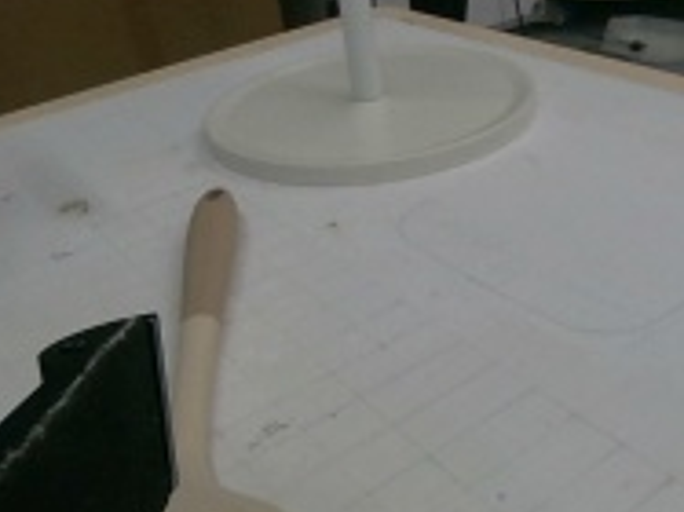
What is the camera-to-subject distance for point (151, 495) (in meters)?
0.089

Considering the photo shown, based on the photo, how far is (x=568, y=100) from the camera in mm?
492

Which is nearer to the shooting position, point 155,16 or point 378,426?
point 378,426

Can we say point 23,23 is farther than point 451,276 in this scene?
Yes

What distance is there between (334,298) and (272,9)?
5.363 feet

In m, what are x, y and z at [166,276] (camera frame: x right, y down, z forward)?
(-0.080, 0.010, 0.373)

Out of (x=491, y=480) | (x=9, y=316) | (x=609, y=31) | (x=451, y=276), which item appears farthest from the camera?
(x=609, y=31)

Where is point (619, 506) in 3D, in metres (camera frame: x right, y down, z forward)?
(0.078, 0.071, 0.213)

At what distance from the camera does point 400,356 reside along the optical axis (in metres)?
0.292

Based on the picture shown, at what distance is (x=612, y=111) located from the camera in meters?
0.467

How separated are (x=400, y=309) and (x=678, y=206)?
14.3cm

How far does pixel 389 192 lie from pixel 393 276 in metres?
0.084

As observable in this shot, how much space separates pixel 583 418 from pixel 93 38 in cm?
151.9

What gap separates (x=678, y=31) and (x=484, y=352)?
2.664 metres

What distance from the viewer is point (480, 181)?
0.411 meters

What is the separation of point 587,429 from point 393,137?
24.5 centimetres

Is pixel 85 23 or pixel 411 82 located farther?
pixel 85 23

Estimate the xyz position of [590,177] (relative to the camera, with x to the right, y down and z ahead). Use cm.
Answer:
(12.6, -3.9, 39.5)

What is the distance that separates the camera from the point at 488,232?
0.362m

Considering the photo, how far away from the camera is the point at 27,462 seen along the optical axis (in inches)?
2.65

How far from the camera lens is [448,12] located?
1472 millimetres

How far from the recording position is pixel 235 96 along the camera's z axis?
54.4 cm

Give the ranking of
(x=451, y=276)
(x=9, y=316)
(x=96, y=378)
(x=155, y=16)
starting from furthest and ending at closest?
(x=155, y=16)
(x=9, y=316)
(x=451, y=276)
(x=96, y=378)
